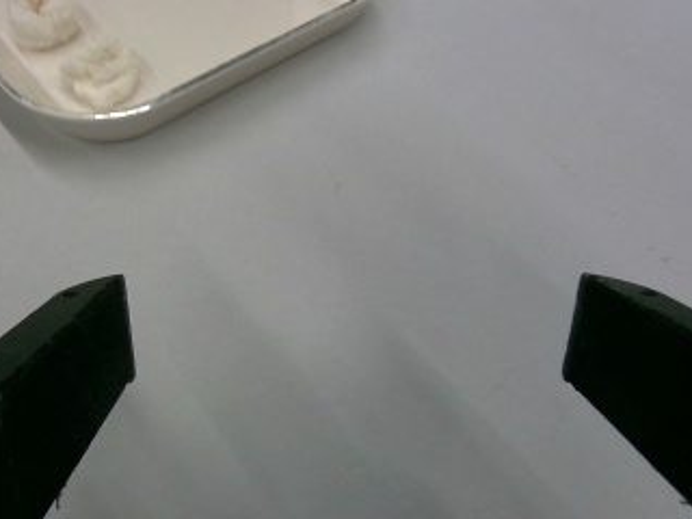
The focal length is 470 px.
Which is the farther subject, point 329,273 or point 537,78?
point 537,78

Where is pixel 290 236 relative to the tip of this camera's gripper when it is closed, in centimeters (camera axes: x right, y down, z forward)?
(-1.6, -1.3, 3.1)

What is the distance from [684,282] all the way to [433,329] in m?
0.097

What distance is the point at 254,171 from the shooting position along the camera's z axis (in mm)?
151

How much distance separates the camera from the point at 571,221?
0.172 meters

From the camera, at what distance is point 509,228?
0.165 meters

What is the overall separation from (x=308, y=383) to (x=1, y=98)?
0.133 meters

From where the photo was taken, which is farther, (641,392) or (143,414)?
(143,414)

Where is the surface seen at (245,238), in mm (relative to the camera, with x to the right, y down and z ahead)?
(-30, -6, 140)

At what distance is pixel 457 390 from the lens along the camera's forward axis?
0.134 m

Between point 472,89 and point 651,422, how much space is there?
0.147 meters

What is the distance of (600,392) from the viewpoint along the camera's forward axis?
0.287 feet

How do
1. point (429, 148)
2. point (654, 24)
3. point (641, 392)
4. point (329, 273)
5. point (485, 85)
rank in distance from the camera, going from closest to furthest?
point (641, 392)
point (329, 273)
point (429, 148)
point (485, 85)
point (654, 24)

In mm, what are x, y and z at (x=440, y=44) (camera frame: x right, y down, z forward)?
(39, -90, 200)

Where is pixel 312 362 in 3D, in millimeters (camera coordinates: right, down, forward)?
(-9, 28, 128)

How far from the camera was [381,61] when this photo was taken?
18.7 centimetres

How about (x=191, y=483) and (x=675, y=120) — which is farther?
(x=675, y=120)

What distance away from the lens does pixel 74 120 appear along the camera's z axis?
0.125m

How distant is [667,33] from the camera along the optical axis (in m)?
0.239

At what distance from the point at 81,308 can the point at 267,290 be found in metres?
0.067

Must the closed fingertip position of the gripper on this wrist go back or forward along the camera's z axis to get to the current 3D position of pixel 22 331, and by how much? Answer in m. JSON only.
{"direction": "back", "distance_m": 0.050}

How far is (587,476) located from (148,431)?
116mm

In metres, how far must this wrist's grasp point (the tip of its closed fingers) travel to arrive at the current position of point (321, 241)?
0.035

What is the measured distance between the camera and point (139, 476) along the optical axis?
10.6 centimetres

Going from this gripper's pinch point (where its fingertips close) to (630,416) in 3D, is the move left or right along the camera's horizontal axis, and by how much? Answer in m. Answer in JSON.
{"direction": "right", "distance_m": 0.048}

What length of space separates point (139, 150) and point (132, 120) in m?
0.015

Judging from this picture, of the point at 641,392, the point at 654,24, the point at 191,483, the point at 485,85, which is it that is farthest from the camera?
the point at 654,24
